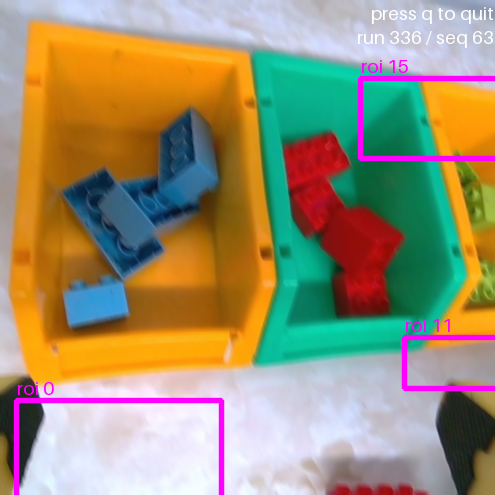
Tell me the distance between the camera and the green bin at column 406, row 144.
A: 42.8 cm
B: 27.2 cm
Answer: B
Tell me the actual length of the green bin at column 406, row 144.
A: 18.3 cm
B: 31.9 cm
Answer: A
